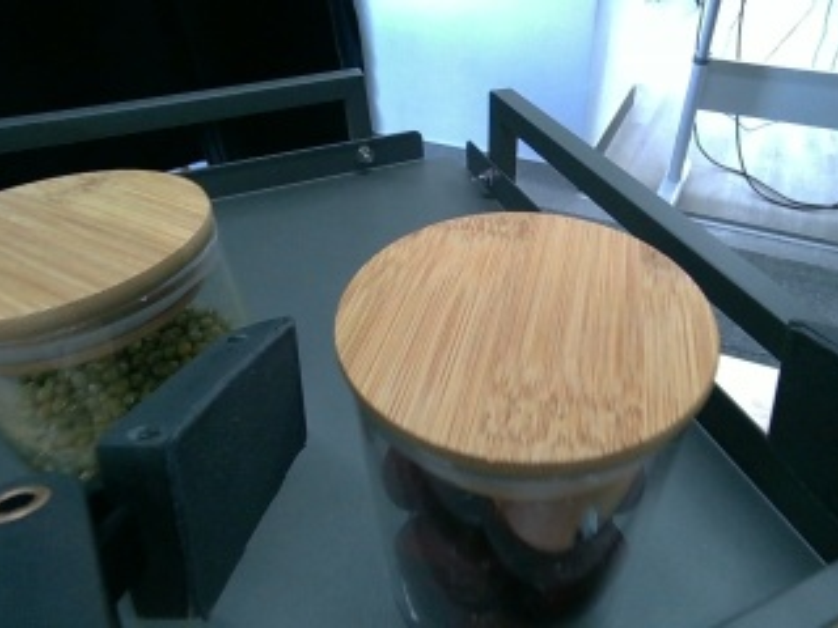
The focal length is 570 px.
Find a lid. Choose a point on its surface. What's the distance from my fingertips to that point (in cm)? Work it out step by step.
Where the fingertips would meet: at (530, 346), depth: about 11.2 cm
Lid: at (527, 331), depth: about 9.6 cm
Forward = object depth - fingertip depth = 9.6 - 11.2 = -1.6 cm
Right of the fingertips: about -0.2 cm
Down from the fingertips: about -0.4 cm
Straight-line distance = sqrt(forward^2 + right^2 + down^2) = sqrt((-1.6)^2 + (-0.2)^2 + (-0.4)^2) = 1.7 cm
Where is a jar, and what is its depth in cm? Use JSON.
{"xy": [85, 294], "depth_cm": 10.8}
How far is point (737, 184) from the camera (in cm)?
179.9
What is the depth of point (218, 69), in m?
1.366
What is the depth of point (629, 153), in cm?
194.8
